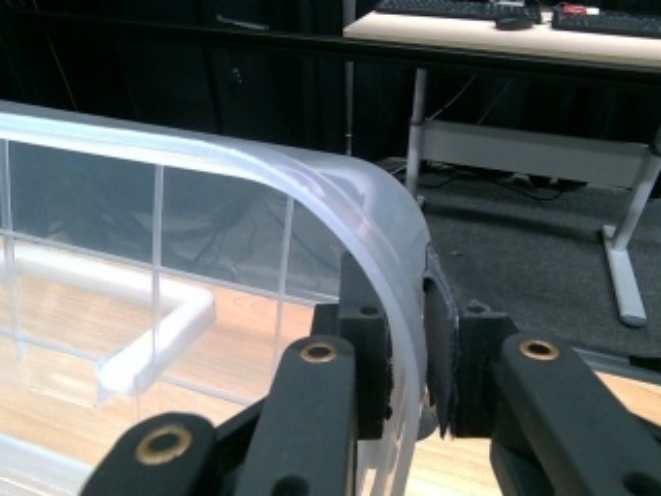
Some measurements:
<question>Hey, which is nearer the camera, point (203, 118) or point (325, 100)? Return JSON.</question>
<answer>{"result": "point (203, 118)"}</answer>
<question>Which one is deeper in the image, point (517, 385) or point (517, 87)? Return JSON.</question>
<answer>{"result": "point (517, 87)"}</answer>
<question>Which of point (591, 253) and point (265, 129) is at the greater distance from the camera? Return JSON.</question>
<answer>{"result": "point (265, 129)"}</answer>
<question>Estimate the distance that separates point (517, 87) and point (325, 100). Measure in feet. Return JSON.</question>
<answer>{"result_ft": 2.7}</answer>
<question>From this vantage point, how far off is point (478, 238) (feet)? Return JSON.</question>
<answer>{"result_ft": 5.3}</answer>
